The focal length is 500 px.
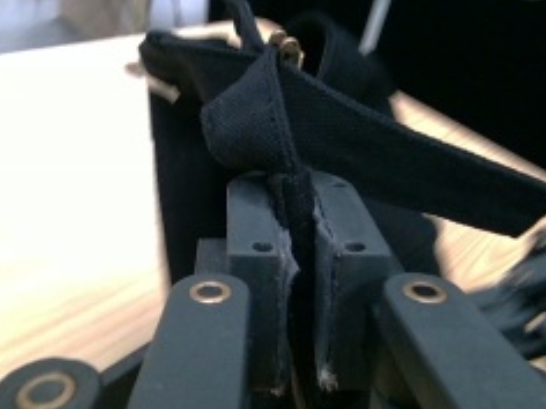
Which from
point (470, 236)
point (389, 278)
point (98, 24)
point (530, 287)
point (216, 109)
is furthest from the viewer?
point (98, 24)

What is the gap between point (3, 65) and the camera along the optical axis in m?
0.48

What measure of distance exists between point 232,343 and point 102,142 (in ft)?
1.27

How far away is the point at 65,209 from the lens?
0.35 meters

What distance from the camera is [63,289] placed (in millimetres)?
295

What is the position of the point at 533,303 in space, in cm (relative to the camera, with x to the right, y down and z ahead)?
(9.6, 3.7, 19.4)

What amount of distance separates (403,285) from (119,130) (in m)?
0.40

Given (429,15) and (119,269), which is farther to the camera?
(429,15)

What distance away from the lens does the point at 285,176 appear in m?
0.10

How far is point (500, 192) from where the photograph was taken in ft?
0.51

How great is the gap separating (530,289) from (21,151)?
0.36m

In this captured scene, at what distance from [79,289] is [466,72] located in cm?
106.0

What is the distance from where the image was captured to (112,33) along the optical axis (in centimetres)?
172.7

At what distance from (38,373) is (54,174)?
0.34 m

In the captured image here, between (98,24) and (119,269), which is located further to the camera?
(98,24)

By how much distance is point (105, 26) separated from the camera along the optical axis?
5.714 feet

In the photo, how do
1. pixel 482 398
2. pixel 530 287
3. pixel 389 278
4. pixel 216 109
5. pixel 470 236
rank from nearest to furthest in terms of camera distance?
pixel 482 398 < pixel 389 278 < pixel 216 109 < pixel 530 287 < pixel 470 236

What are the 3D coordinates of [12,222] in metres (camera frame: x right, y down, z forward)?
(-0.176, 0.013, 0.326)

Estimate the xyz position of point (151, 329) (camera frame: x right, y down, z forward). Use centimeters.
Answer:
(-7.1, 7.2, 29.0)

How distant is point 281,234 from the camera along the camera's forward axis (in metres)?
0.09

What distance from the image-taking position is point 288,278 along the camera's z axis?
0.09 meters

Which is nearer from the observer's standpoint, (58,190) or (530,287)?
(530,287)

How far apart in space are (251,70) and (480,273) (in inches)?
13.26
